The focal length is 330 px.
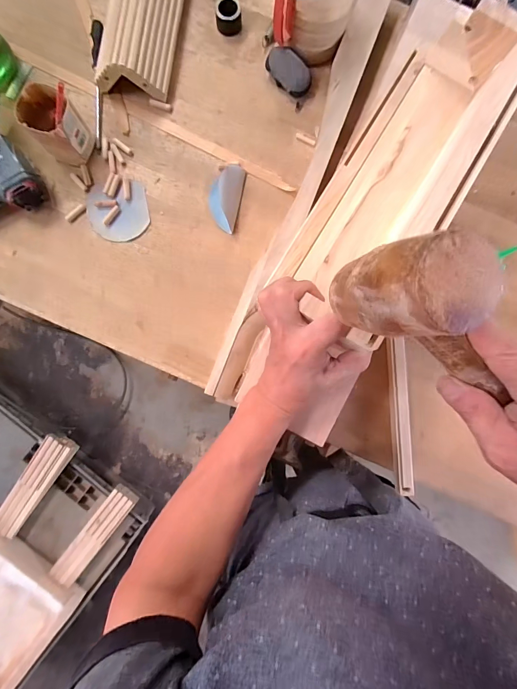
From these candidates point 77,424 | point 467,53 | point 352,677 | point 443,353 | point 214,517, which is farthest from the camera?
point 77,424

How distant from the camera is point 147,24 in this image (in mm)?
567

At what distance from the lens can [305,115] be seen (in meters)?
0.609

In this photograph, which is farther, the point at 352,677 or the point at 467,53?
the point at 467,53

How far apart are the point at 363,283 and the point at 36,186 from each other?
0.618 meters

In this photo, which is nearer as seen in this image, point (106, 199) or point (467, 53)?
point (467, 53)

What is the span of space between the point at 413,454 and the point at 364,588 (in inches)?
16.68

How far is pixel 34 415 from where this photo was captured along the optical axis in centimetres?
128.0

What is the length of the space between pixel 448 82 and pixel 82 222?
0.592 meters

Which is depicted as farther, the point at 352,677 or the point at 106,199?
the point at 106,199

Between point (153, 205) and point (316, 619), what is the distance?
62.6cm

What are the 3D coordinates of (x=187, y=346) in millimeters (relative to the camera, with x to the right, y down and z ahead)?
(-127, 4, 593)

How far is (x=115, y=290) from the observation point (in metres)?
0.596

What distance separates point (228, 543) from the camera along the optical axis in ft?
1.074

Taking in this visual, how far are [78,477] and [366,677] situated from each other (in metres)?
1.247

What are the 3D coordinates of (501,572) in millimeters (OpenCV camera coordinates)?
(965, 902, 1308)

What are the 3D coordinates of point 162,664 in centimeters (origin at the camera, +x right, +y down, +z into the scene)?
(-6.7, 22.2, 22.9)

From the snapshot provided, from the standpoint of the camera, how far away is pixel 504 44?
340 millimetres

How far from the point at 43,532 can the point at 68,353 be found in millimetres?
651

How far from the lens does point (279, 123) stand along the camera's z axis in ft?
2.012

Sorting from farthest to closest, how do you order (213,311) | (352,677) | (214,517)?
(213,311) → (214,517) → (352,677)

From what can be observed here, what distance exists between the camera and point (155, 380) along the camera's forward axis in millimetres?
1336

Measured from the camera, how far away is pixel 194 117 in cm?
61.3
